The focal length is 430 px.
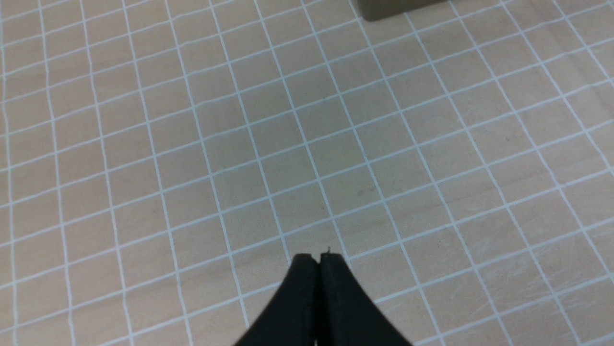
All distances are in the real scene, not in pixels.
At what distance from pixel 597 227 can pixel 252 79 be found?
1.104 feet

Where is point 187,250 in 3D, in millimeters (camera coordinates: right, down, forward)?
(-107, 63, 381)

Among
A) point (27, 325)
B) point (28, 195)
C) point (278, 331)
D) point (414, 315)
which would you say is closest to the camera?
point (278, 331)

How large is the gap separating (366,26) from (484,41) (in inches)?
4.61

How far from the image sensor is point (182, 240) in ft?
1.263

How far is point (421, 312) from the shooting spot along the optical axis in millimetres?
346

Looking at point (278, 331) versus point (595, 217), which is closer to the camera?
point (278, 331)

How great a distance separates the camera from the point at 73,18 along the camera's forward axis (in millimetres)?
492

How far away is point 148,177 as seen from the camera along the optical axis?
41.1 cm

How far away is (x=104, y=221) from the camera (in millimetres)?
399

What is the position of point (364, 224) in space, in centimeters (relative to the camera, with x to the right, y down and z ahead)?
(4.8, 4.0, 37.5)

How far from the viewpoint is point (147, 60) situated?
460 millimetres

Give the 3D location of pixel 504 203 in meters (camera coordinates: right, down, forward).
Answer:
(0.166, 0.021, 0.370)

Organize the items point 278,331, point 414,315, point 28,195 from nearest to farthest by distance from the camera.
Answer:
point 278,331, point 414,315, point 28,195

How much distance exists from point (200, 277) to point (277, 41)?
9.78 inches

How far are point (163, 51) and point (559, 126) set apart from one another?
39.5 cm

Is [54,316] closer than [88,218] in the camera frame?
Yes

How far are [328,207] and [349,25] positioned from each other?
7.77 inches

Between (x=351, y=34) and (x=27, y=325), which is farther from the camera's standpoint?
(x=351, y=34)

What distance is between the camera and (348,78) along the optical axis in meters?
0.427

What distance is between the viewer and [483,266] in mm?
354

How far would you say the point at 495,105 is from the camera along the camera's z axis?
0.403m

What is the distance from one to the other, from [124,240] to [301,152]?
17.8 cm
